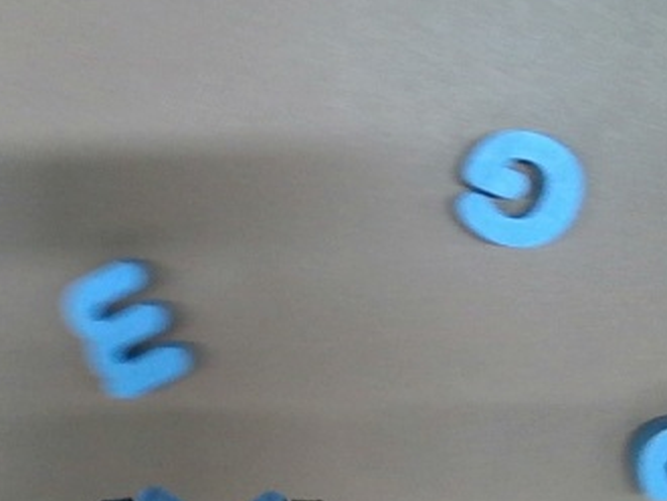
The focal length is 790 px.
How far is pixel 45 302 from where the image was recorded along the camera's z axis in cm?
22.1

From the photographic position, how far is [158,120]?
0.214 metres

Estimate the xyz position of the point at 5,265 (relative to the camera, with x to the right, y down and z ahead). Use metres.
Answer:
(-0.095, 0.004, 0.219)

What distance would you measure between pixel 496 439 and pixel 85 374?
0.121m

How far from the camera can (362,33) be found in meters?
0.211

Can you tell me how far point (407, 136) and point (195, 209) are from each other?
62mm

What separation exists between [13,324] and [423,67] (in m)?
0.138

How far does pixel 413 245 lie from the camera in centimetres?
22.1

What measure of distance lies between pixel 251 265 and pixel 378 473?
72 mm

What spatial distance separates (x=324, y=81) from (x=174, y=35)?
43 millimetres

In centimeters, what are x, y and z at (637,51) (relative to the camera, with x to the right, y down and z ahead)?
(8.0, -5.3, 21.4)

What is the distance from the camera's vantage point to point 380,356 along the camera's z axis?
0.742 feet

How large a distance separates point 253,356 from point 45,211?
73mm

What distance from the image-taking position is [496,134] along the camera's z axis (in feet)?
0.708

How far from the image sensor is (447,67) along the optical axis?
8.41 inches

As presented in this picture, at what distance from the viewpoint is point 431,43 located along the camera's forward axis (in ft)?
0.697

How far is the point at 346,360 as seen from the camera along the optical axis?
0.742 feet

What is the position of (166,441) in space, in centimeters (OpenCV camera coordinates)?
(-5.0, 5.7, 22.9)
